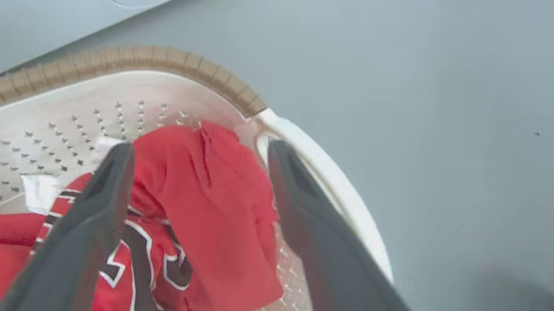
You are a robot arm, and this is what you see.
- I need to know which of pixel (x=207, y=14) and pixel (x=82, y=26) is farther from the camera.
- Of pixel (x=207, y=14) and pixel (x=82, y=26), the camera is farther from pixel (x=207, y=14).
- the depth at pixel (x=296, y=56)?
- In camera coordinates, pixel (x=296, y=56) has a depth of 14.0 in.
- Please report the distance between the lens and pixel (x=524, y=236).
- Along the camera's viewing axis, pixel (x=524, y=236) is 16.8 in out.
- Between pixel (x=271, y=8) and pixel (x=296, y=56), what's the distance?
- Going straight from pixel (x=271, y=8) to pixel (x=296, y=56) covers 2.2 in.
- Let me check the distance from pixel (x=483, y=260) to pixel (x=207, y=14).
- Measured point to point, pixel (x=483, y=260) and pixel (x=207, y=14) are 14.8 in apart.
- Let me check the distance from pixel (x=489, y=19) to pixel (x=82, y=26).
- The distance of pixel (x=489, y=19) from pixel (x=82, y=26) is about 17.8 in.
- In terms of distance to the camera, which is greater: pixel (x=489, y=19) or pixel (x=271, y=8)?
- Between pixel (x=489, y=19) and pixel (x=271, y=8), the one lying at greater depth is pixel (x=489, y=19).
